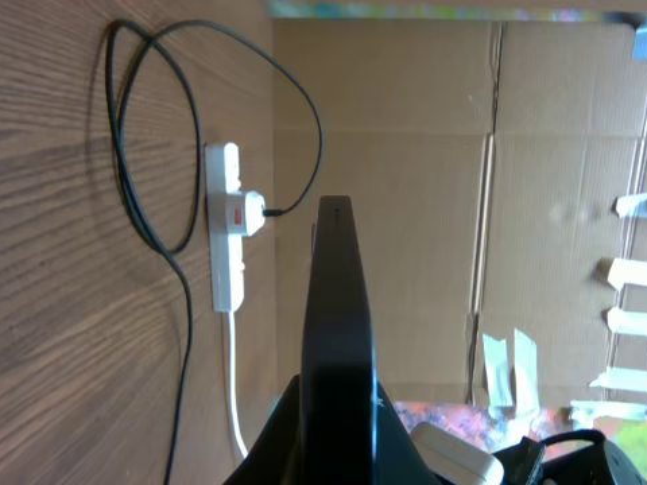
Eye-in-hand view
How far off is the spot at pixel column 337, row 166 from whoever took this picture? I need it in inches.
36.2 inches
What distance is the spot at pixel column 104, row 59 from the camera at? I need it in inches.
12.2 inches
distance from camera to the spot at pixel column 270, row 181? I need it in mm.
879 millimeters
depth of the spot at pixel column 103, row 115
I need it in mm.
309 millimeters
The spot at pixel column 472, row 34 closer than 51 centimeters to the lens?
no
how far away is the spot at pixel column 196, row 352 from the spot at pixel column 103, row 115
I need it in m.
0.282 meters
